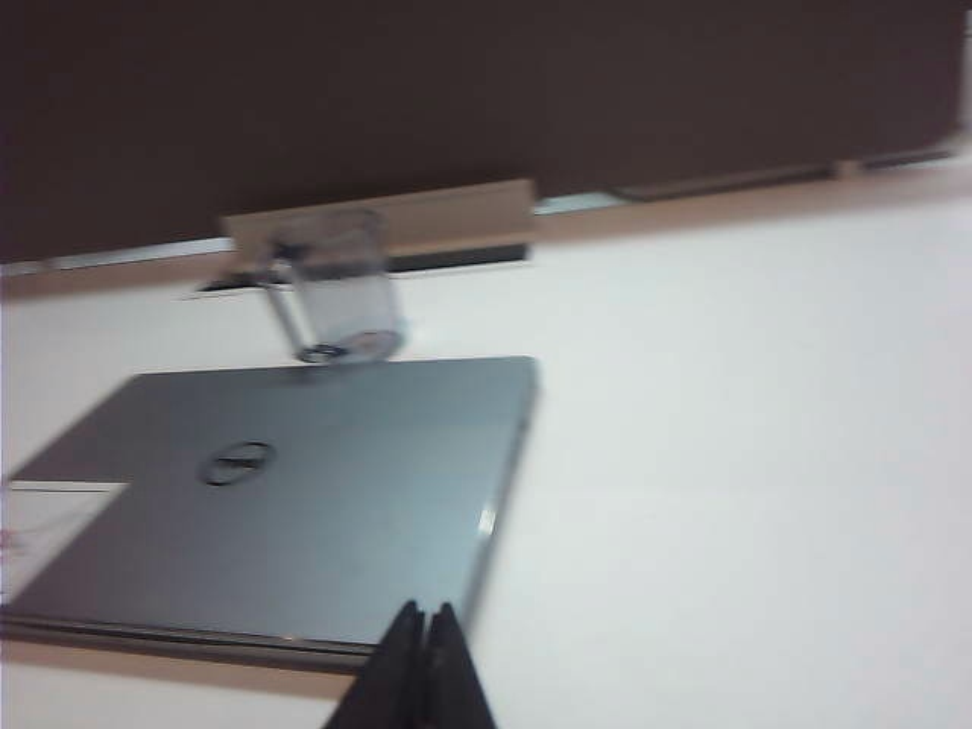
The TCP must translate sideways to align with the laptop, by 10 centimetres to the left.
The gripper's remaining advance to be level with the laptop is 21 centimetres.
